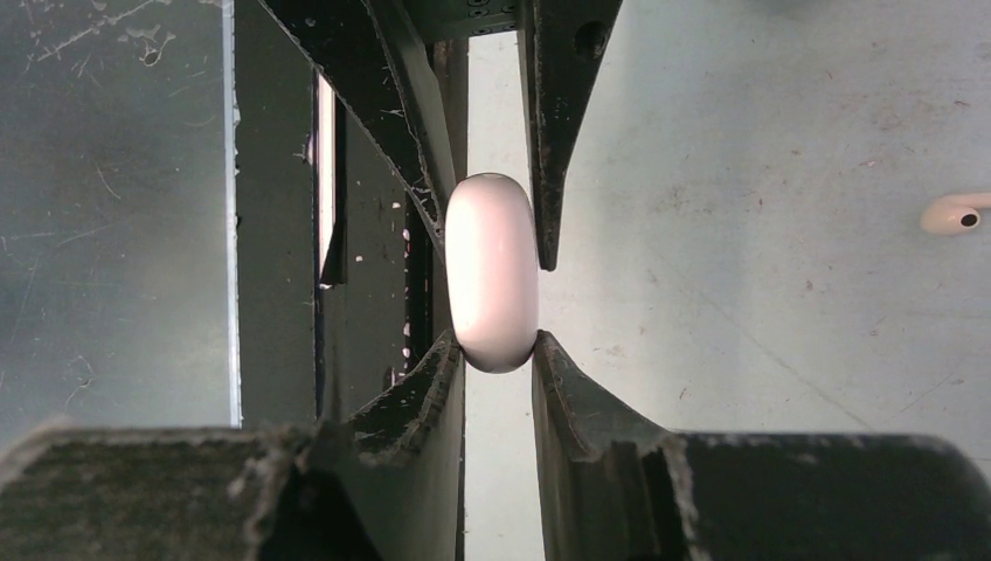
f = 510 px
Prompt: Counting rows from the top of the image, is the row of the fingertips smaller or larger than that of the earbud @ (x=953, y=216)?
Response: The row number is larger for the fingertips.

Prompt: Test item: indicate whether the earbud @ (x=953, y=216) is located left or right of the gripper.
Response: I'm going with right.

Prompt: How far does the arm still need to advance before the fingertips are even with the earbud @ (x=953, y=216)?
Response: Around 2.5 inches forward.

